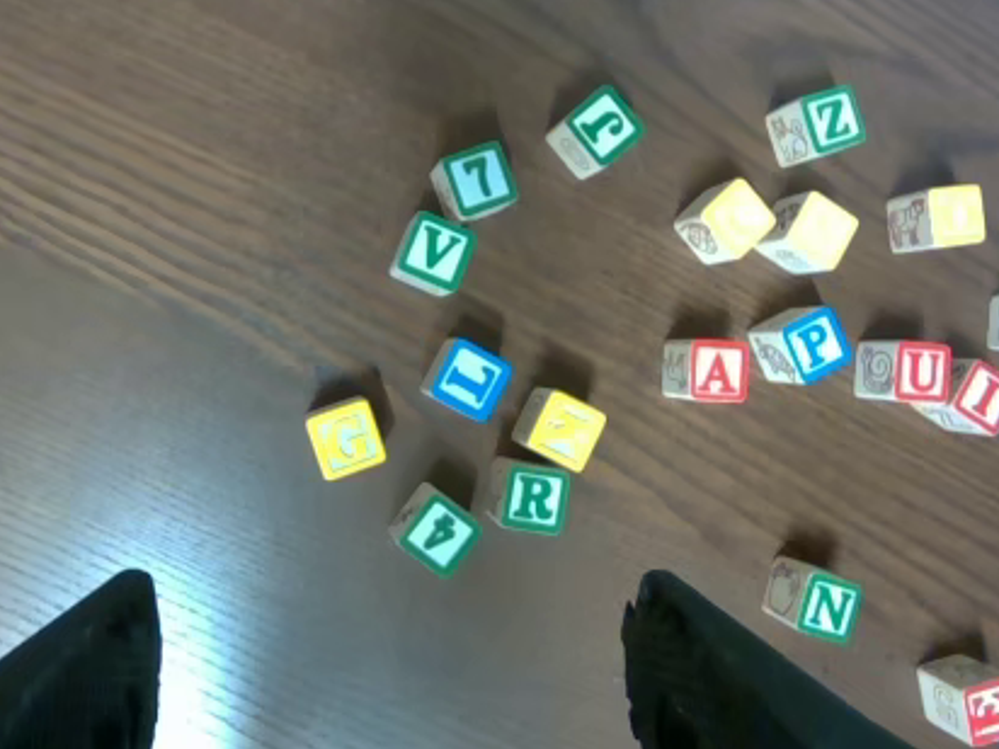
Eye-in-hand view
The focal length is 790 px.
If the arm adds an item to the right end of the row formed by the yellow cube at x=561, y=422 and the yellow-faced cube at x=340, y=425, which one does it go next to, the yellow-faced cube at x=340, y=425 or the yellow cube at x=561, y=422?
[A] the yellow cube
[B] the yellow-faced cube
[A]

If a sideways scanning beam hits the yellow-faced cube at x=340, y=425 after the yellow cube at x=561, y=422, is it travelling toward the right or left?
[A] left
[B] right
[A]

